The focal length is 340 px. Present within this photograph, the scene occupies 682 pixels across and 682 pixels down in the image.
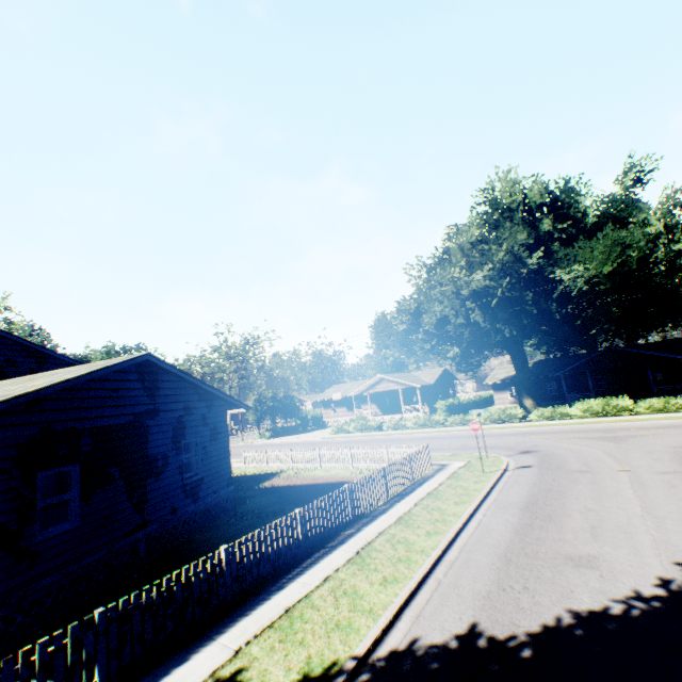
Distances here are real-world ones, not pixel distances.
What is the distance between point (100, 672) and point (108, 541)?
4.89m

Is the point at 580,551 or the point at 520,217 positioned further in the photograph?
the point at 520,217

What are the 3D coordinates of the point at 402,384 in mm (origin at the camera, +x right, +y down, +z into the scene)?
(8114, 5715, 45156)

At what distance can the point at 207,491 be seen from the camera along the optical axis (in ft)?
45.9

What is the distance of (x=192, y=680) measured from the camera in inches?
220

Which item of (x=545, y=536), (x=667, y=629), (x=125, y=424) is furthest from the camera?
(x=125, y=424)

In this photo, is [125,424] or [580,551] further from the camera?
[125,424]

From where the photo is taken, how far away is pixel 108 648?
6.85 meters

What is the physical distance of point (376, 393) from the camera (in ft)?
174

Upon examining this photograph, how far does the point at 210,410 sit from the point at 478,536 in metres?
11.4

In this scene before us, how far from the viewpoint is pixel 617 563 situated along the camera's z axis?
7363mm

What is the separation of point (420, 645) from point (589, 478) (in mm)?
10822

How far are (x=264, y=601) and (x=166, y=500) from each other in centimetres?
623

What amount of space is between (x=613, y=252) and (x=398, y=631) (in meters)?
28.0

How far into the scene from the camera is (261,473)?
2298 centimetres

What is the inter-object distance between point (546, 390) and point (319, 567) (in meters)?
44.9

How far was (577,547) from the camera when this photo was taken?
8234 millimetres

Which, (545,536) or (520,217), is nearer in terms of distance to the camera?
(545,536)

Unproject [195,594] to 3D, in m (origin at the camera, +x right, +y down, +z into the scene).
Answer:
(-3.03, 5.28, 7.11)

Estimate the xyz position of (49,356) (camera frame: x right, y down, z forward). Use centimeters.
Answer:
(-1579, 84, 1847)

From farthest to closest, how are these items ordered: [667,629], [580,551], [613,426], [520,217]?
[520,217] > [613,426] > [580,551] > [667,629]

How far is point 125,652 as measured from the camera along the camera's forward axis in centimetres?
597

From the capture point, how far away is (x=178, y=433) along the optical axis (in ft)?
42.8
